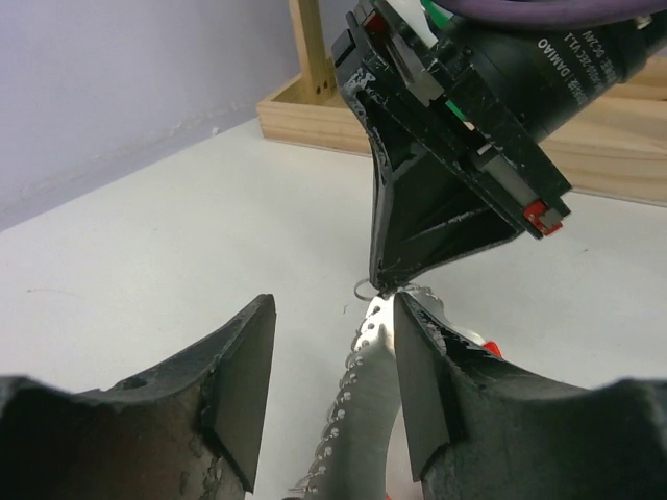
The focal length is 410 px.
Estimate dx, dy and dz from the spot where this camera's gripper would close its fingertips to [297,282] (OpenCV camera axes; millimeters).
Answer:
(-35, 10, 208)

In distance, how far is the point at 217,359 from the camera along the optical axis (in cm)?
8.6

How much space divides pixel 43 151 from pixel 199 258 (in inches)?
11.12

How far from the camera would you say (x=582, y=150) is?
0.371m

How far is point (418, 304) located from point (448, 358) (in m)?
0.043

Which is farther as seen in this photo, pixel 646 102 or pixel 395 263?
pixel 646 102

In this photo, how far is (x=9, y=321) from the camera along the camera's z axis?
1.205ft

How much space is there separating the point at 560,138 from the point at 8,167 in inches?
24.19

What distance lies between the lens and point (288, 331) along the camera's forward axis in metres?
0.319

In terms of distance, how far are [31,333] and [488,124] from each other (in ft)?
1.332

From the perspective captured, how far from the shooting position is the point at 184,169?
53.7 cm

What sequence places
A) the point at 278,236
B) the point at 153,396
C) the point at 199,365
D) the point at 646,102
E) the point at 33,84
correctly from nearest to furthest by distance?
the point at 153,396 < the point at 199,365 < the point at 278,236 < the point at 33,84 < the point at 646,102

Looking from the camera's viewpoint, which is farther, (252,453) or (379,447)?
(379,447)

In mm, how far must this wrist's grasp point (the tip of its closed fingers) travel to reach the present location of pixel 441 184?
66

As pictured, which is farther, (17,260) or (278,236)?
(17,260)

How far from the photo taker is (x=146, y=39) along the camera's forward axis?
515 mm

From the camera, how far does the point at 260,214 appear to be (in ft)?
1.445

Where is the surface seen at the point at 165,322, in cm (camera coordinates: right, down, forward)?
(-14.8, 6.2, 34.3)

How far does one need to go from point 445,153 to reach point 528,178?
0.029 m

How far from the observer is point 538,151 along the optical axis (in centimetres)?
13.0

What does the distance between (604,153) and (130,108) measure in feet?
1.834

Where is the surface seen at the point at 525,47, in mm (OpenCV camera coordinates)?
(56, -61, 122)

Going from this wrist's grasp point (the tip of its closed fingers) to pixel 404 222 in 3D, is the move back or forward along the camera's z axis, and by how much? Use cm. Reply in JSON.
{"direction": "forward", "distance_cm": 3.2}

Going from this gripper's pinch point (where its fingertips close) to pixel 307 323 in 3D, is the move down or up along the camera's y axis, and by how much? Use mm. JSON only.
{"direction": "down", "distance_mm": 40}

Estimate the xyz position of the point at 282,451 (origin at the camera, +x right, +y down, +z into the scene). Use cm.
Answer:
(-3.5, 12.6, 25.1)

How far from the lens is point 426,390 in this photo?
9.2cm

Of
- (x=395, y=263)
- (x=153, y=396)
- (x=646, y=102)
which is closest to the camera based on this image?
(x=153, y=396)
